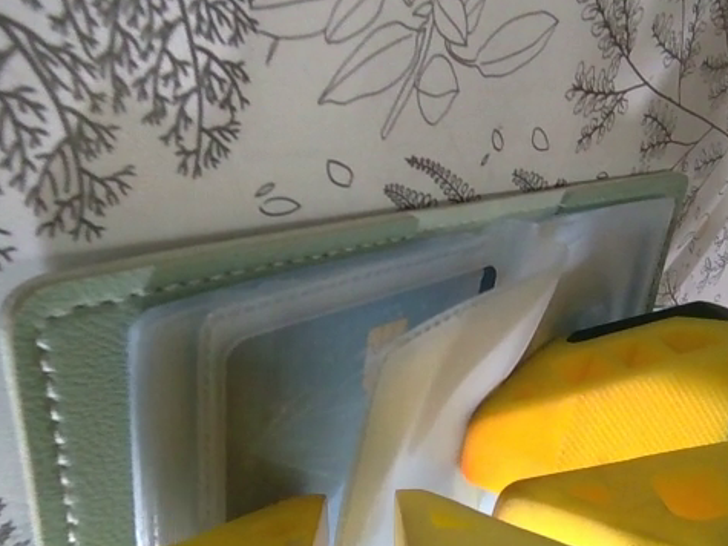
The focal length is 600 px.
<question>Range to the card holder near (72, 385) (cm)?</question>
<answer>6.8 centimetres.</answer>
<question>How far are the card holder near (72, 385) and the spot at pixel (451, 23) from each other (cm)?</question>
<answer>7.0 centimetres.</answer>
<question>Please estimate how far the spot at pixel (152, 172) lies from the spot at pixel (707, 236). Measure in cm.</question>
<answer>18.9 centimetres.</answer>
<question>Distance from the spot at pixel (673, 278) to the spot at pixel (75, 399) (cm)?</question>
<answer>18.1 centimetres.</answer>
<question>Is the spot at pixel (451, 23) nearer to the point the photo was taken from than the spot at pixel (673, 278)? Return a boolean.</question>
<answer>True</answer>
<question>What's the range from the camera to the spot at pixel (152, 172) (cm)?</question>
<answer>6.6 centimetres.</answer>
